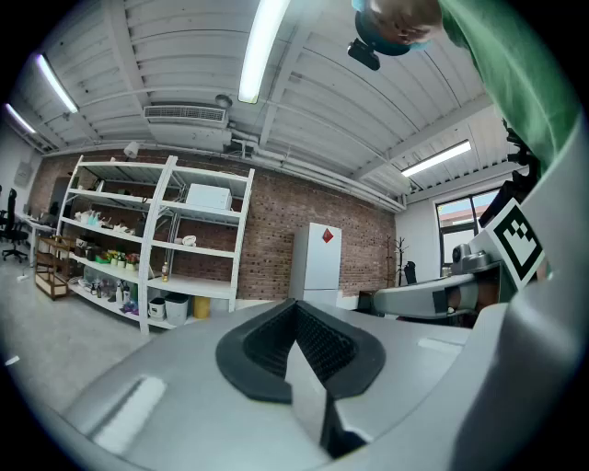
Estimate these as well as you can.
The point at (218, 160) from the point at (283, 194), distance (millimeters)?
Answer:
1238 millimeters
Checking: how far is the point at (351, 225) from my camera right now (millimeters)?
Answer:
2732 millimeters
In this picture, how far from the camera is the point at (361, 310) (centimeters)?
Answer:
233.7 centimeters
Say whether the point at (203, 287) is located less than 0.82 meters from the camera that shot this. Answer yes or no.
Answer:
no
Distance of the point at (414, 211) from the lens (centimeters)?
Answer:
292.8 centimeters
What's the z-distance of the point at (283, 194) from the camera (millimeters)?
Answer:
2290 millimeters
